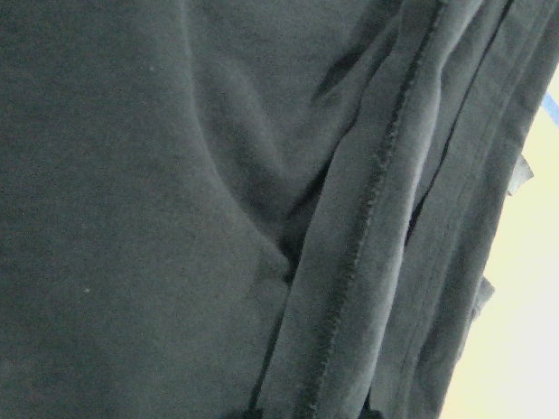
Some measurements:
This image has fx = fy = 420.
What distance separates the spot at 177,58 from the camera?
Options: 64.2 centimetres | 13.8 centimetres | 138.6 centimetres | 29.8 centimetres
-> 13.8 centimetres
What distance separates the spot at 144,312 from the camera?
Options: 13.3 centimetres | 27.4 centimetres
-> 13.3 centimetres
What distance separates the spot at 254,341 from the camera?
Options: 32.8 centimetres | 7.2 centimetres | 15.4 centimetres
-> 15.4 centimetres
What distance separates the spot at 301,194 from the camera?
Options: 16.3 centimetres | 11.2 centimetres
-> 16.3 centimetres
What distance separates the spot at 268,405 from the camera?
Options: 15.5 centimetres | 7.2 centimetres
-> 15.5 centimetres
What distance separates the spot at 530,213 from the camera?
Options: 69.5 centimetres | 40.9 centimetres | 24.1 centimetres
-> 24.1 centimetres
